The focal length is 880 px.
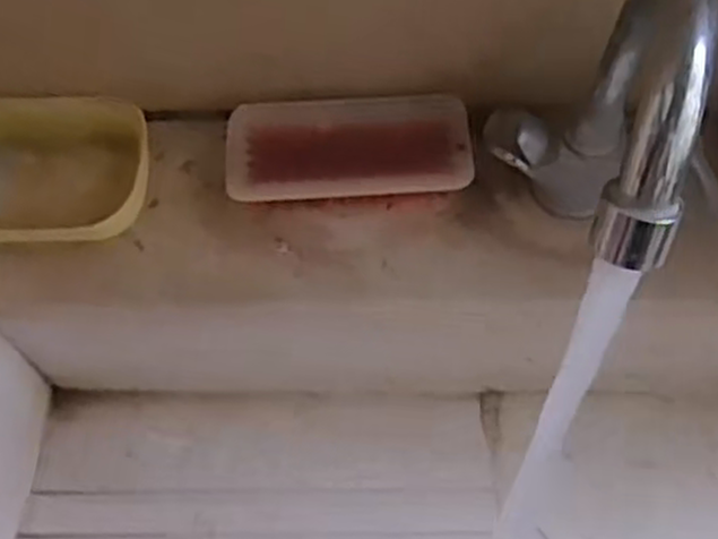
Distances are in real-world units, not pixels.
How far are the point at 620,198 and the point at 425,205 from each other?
0.234 meters

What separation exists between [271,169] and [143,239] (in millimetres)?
80

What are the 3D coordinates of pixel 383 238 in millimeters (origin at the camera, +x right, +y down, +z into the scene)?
(14, -17, 477)

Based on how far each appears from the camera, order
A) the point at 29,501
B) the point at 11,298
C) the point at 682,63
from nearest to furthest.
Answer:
the point at 682,63 → the point at 11,298 → the point at 29,501

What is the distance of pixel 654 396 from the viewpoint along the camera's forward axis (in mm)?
605

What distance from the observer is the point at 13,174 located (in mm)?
485

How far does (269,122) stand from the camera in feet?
1.578

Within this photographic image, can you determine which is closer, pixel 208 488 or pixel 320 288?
pixel 320 288

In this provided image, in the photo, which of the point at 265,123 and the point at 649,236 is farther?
the point at 265,123

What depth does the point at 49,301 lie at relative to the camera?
0.469 meters

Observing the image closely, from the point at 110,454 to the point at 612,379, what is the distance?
1.120 feet

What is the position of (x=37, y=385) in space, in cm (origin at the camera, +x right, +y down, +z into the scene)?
(-21.0, 7.6, 58.1)

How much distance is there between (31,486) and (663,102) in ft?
1.580

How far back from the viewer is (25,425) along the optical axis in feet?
1.868

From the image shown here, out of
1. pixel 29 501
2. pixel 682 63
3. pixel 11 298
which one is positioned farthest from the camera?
pixel 29 501

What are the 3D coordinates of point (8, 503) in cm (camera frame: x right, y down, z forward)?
(-21.5, 14.3, 54.9)

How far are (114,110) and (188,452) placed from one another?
23.5cm

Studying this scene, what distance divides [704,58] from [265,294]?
0.283 m

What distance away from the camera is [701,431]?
1.947 feet

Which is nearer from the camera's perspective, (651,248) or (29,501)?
(651,248)

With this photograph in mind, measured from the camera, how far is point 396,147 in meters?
0.477

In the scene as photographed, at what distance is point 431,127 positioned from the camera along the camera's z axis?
0.478 meters

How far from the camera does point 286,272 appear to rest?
0.471m
